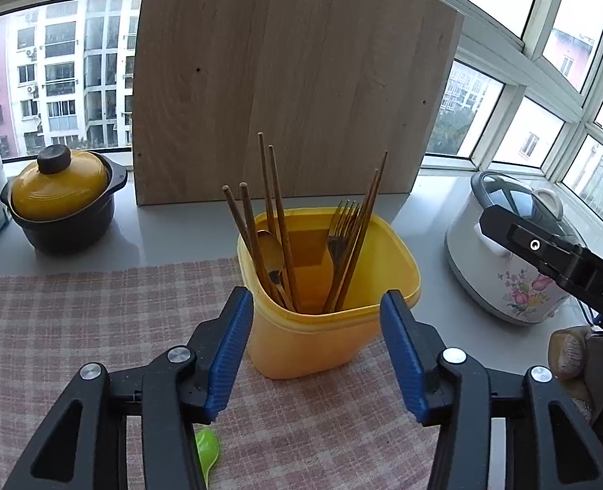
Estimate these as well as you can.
[request] what depth is the wooden spoon at (269, 247) at
Round it.
[reply] 10 inches.
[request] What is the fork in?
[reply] The yellow tub
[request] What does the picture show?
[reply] A two-fingered gripper reaches toward a yellow tub of chopsticks and other utensils on a checked cloth, with a lidded pot and a white cooker nearby by the windows.
[request] depth from camera for the fork at (345, 222)
Round it.
[reply] 12 inches.
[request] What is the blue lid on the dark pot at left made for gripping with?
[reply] The lid is yellow, not blue; it has a dark knob
